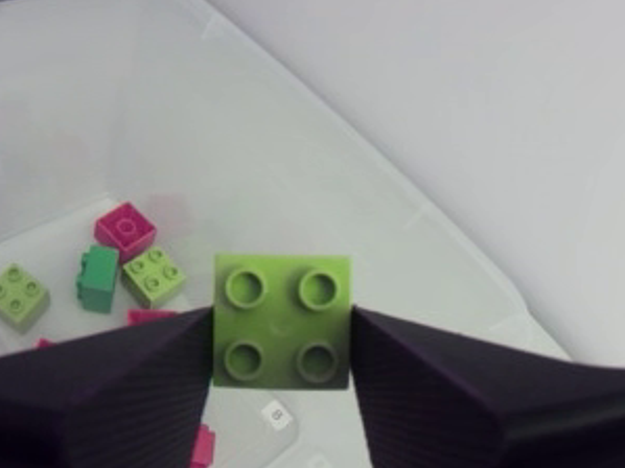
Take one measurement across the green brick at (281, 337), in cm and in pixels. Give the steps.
Real span: about 2.9 cm
Endpoints: (281, 389), (283, 256)
Apparent span = sqrt((283 - 281)^2 + (389 - 256)^2) = 133 px
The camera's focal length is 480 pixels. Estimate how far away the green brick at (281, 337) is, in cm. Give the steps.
Distance = focal length * real span / apparent span = 480 * 2.9 / 133 = 10.5 cm
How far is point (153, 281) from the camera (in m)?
0.296
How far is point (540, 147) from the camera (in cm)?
38.3
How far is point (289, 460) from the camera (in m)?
0.267
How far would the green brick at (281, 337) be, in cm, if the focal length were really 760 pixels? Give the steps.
Distance = focal length * real span / apparent span = 760 * 2.9 / 133 = 16.6 cm
